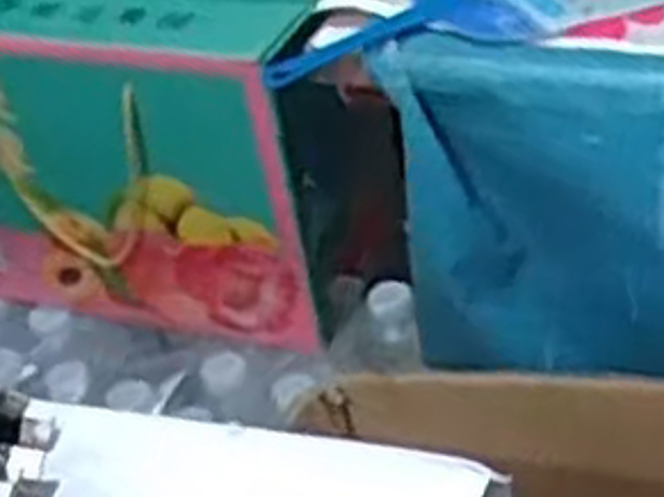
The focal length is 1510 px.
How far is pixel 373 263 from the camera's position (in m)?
1.09

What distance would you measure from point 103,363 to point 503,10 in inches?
18.29

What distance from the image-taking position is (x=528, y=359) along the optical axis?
0.88 metres

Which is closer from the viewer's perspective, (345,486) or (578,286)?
(345,486)

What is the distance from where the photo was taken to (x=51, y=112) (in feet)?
3.35

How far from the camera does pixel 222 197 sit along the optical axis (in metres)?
1.01

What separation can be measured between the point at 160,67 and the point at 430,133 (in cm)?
23.5

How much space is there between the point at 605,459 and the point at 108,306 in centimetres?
43.6

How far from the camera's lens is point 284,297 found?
1.05 meters

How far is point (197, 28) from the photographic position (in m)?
0.98

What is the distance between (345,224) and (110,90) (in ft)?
0.62

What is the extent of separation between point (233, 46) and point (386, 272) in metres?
0.23

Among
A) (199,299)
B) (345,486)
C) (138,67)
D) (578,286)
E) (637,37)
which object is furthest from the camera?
(199,299)

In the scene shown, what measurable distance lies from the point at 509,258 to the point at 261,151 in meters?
0.20

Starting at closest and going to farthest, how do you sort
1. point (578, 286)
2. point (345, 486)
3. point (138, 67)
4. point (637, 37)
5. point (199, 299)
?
point (345, 486) → point (637, 37) → point (578, 286) → point (138, 67) → point (199, 299)

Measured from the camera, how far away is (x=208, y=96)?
3.141ft

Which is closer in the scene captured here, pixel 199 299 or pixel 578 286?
pixel 578 286

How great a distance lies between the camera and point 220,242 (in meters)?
1.04

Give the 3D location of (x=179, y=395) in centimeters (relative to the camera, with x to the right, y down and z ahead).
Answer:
(-10.7, 10.3, 107.7)

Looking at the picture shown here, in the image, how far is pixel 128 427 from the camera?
0.61 metres

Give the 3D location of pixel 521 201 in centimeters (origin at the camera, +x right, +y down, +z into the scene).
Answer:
(10.2, -2.5, 81.4)

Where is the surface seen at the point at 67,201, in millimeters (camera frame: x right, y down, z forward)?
(-184, -33, 1077)

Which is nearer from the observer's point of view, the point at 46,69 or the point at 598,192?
the point at 598,192
